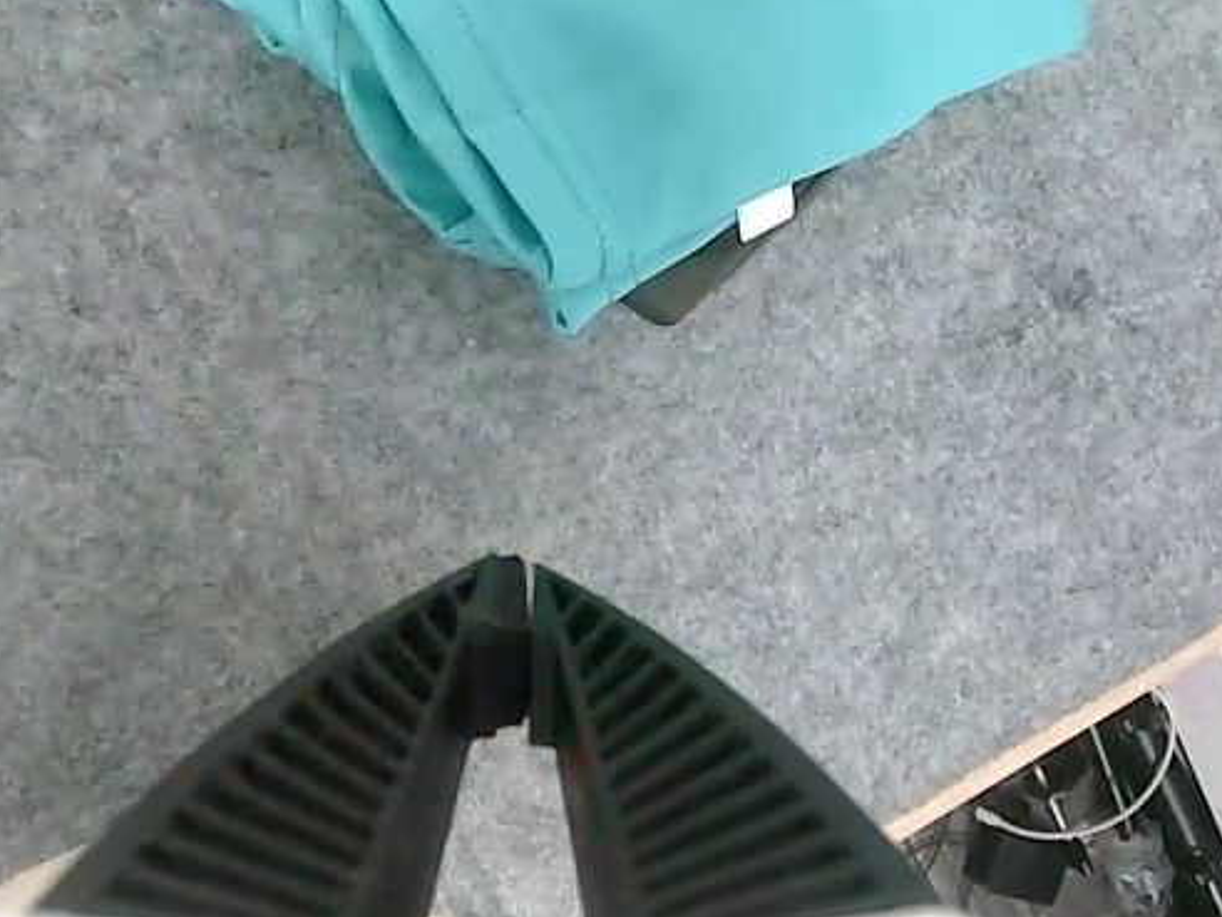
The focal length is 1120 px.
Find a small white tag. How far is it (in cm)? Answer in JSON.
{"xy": [766, 209], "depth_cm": 23.6}
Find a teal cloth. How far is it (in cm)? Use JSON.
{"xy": [589, 28], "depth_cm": 22.1}
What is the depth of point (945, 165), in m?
0.28
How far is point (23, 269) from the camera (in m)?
0.24
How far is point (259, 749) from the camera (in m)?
0.10
